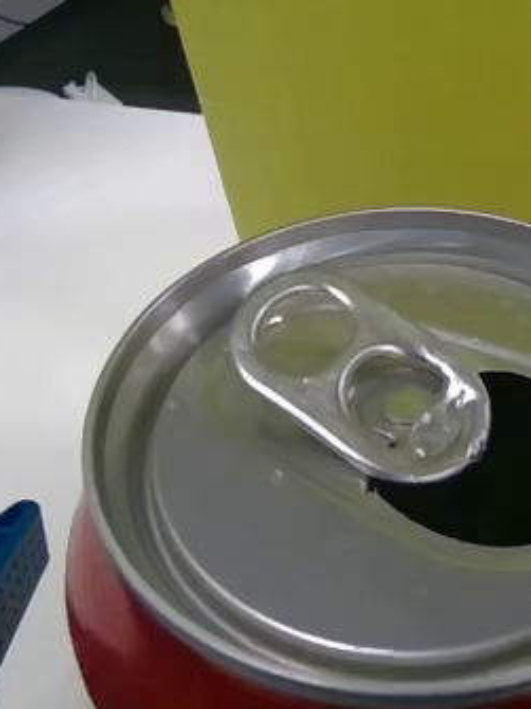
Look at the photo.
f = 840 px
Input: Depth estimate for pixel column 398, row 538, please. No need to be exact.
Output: About 6 centimeters from the camera.
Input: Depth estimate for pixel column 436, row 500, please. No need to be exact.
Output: About 7 centimeters from the camera.
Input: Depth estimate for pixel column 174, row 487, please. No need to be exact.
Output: About 7 centimeters from the camera.
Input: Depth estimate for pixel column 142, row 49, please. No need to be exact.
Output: About 229 centimeters from the camera.
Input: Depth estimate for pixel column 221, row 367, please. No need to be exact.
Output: About 8 centimeters from the camera.
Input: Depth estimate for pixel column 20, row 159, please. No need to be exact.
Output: About 38 centimeters from the camera.
